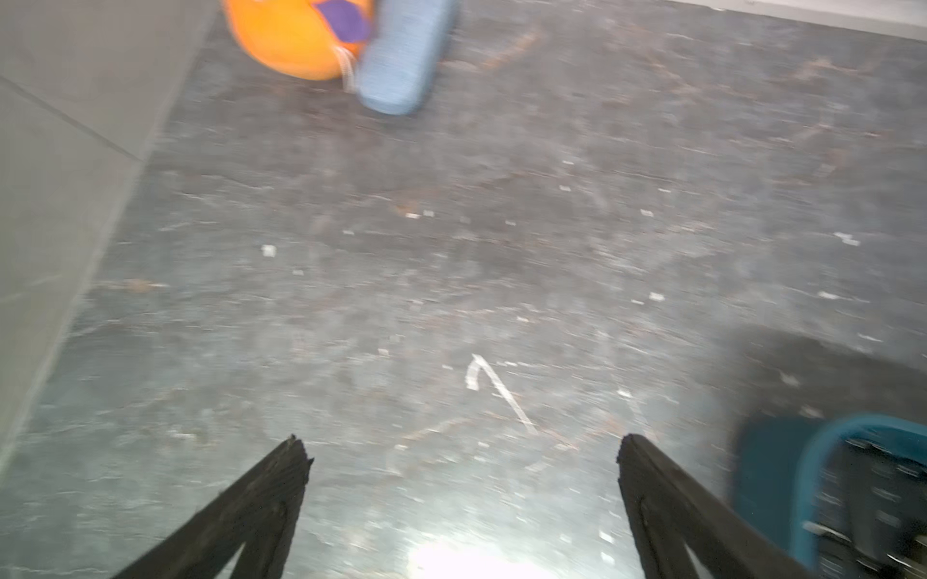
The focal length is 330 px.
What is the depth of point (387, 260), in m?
0.28
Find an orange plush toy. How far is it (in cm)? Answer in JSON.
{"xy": [304, 37], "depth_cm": 25.8}
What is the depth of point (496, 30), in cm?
33.5
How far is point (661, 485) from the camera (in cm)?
7.6
